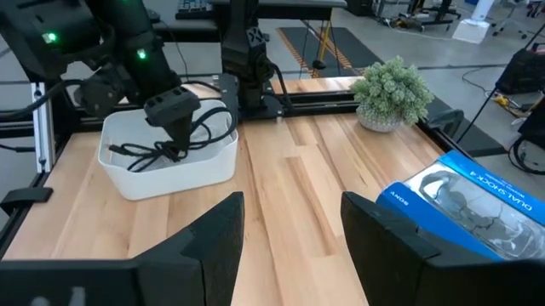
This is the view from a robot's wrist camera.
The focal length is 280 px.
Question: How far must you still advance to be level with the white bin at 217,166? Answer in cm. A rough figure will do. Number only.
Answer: 30

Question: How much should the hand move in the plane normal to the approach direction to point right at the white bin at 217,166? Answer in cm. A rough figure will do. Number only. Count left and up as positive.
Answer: (9, -11)

